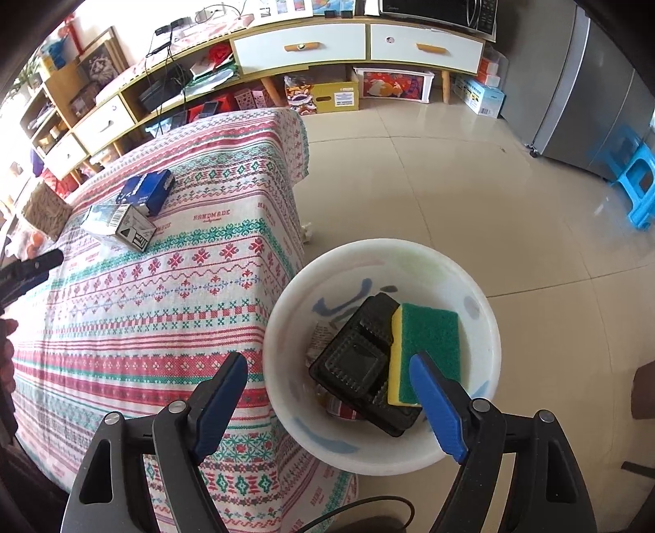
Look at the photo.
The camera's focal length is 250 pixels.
1. Where in the image do you see a black plastic tray, and how far from the camera (in centimeters)?
<356, 364>, 21 centimetres
2. What's the depth of the white bin @ <483, 328> in this frame?
17 centimetres
3. How far is it from the spot at <165, 137> over to the spot at <127, 244>?
26 centimetres
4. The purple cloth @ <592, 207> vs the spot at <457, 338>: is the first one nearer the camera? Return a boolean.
purple cloth not found
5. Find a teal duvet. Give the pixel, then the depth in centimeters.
not in the image
6. How far away from the viewer does the yellow-green sponge sit?
20 centimetres
7. Is the spot at <512, 256> nearer to the point the photo was taken from than the spot at <258, 394>? Return a boolean.
false
